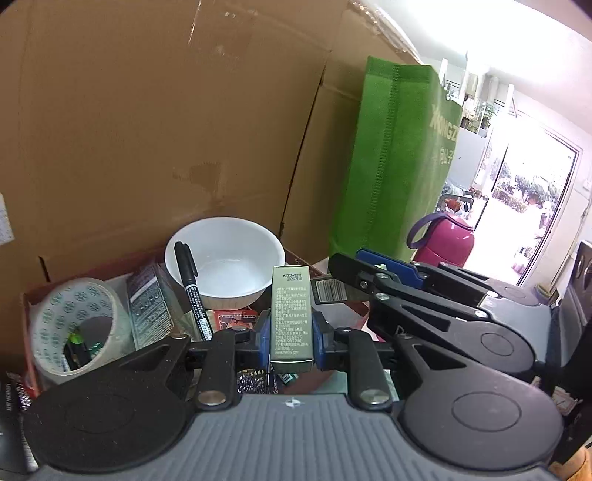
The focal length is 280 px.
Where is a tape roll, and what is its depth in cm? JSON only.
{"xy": [78, 329], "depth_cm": 17.9}
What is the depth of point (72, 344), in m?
0.17
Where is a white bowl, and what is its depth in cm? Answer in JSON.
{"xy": [226, 255], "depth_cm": 29.2}
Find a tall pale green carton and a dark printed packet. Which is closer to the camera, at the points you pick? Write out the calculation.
Tall pale green carton: at (291, 315), depth ≈ 12.4 cm
Dark printed packet: at (148, 303), depth ≈ 17.7 cm
Compare the depths: 12.4 < 17.7
Answer: tall pale green carton
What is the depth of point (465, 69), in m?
1.02
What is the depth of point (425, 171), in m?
0.33
